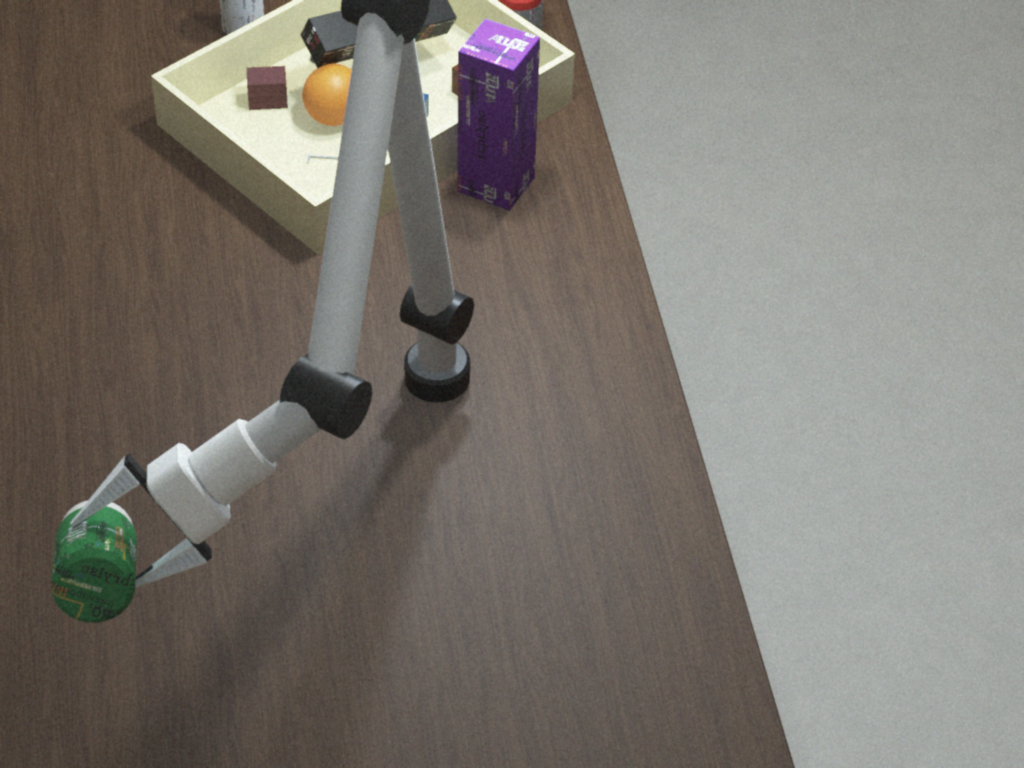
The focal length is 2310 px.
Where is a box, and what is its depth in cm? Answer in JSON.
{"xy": [497, 113], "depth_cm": 257.3}
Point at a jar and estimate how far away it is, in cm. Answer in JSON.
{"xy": [95, 564], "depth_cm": 191.8}
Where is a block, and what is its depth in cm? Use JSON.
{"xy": [267, 87], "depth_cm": 275.5}
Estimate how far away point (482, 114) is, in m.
2.586
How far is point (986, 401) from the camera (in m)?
3.596
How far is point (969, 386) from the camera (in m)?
3.617
